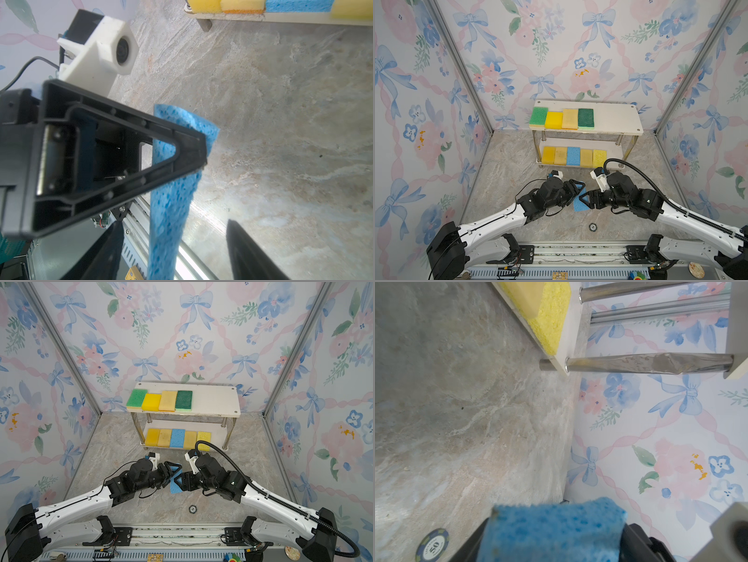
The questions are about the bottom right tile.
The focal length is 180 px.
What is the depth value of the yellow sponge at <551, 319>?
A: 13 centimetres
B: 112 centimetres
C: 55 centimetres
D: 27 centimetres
D
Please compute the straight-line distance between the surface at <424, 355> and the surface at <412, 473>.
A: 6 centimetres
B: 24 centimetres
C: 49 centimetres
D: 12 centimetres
D
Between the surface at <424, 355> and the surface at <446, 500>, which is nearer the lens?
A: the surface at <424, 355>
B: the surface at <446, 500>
A
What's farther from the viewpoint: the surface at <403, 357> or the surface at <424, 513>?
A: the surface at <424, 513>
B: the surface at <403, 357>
A
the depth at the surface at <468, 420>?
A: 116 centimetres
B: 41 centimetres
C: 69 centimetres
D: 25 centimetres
D
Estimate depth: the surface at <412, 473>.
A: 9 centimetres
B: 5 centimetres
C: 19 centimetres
C
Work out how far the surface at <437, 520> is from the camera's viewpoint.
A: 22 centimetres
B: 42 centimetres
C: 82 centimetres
A
